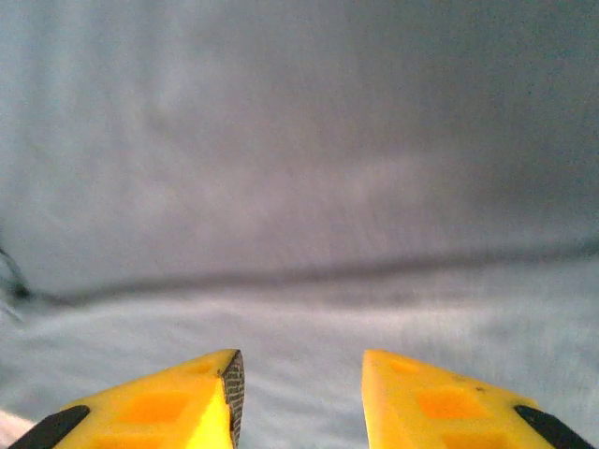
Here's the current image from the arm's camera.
- Which one is closer to the lens, the spot at pixel (545, 248) or the spot at pixel (259, 398), in this image?
- the spot at pixel (545, 248)
- Which one is closer to the lens, the spot at pixel (363, 245) or the spot at pixel (133, 113), in this image?
- the spot at pixel (363, 245)
- Which one is closer to the lens, the spot at pixel (427, 372) or the spot at pixel (260, 389), in this image?
- the spot at pixel (427, 372)
